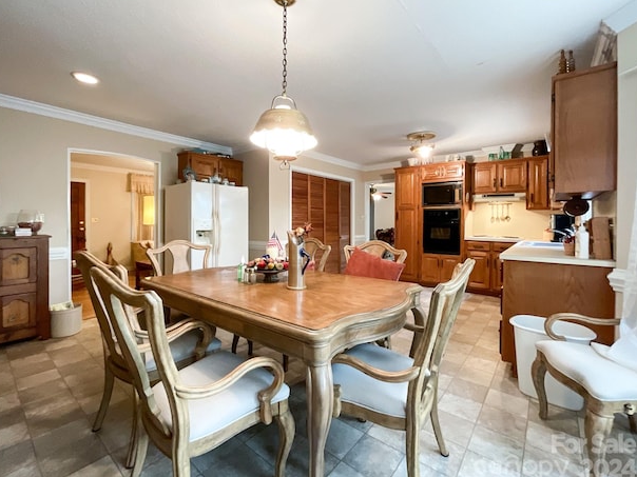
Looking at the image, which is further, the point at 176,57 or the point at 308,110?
the point at 308,110

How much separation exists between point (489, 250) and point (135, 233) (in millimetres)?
7295

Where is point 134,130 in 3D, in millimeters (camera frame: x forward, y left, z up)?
(3942, 2351, 1387)

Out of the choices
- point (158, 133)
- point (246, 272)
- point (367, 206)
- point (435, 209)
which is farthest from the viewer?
point (367, 206)

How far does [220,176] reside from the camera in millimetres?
4564

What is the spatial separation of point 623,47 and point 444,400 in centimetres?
242

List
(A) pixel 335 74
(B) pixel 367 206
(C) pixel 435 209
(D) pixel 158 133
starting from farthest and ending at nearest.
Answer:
(B) pixel 367 206, (C) pixel 435 209, (D) pixel 158 133, (A) pixel 335 74

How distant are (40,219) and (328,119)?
326 centimetres

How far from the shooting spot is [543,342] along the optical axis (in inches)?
67.2

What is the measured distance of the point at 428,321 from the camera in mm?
1072

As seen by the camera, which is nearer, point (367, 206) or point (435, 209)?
point (435, 209)

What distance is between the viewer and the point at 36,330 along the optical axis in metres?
3.00

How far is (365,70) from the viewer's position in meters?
2.48

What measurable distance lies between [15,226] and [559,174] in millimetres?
4803

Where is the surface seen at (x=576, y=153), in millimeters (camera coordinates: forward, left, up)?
(2026, -1733, 573)

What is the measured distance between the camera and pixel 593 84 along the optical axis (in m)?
1.96

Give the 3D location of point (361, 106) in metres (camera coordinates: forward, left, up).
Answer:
(3.25, -0.46, 1.40)

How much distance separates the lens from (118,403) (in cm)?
197

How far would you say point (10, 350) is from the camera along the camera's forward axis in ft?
9.24

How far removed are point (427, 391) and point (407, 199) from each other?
15.2 ft

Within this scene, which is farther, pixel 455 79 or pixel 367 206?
pixel 367 206

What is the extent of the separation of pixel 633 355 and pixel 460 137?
363 cm

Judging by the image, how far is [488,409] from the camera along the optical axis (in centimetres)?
185
